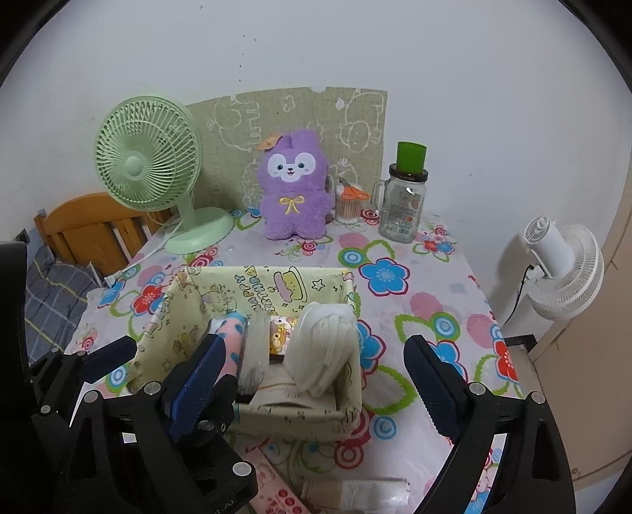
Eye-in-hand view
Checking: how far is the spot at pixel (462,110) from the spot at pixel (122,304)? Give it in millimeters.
approx 795mm

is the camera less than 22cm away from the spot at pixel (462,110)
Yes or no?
no

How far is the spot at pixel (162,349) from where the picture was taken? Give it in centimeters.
Roughly 20.1cm from the viewpoint.

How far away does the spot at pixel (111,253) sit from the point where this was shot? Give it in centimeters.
The depth is 67.3cm.

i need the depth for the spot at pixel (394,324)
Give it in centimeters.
About 31.1cm.

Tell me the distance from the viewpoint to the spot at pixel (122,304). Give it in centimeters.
Its depth is about 34.1cm.

